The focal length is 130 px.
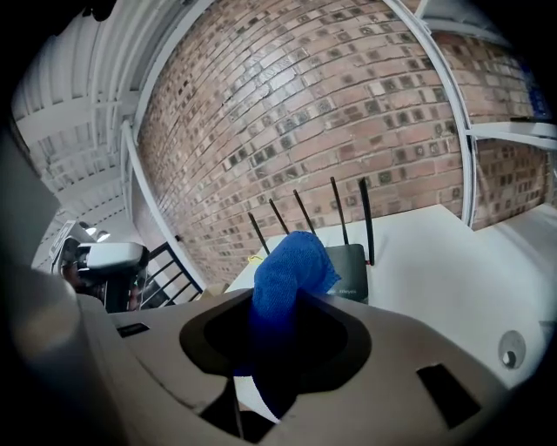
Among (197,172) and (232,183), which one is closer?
(232,183)

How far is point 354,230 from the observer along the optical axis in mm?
480

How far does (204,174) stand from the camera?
0.781m

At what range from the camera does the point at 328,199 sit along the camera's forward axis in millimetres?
534

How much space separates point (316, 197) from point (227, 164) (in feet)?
1.674

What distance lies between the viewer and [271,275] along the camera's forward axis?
9.1cm

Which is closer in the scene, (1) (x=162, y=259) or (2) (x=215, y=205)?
(2) (x=215, y=205)

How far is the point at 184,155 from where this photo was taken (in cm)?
78.8

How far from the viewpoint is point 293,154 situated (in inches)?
20.05

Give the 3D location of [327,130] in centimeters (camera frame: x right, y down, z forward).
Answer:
(18.3, -34.5, 41.3)

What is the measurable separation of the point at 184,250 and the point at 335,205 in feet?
6.476

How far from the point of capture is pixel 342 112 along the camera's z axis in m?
0.361

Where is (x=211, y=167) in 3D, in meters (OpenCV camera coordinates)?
(-0.414, -0.343, 0.728)

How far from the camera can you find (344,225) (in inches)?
13.53

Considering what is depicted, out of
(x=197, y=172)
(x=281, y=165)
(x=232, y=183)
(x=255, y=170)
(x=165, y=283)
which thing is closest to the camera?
(x=281, y=165)

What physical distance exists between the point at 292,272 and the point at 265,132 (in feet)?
1.990

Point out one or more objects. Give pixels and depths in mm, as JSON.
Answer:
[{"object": "router", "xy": [351, 280], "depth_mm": 245}, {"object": "cloth", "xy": [291, 265], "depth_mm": 97}]

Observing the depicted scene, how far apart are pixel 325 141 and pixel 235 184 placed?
0.513m
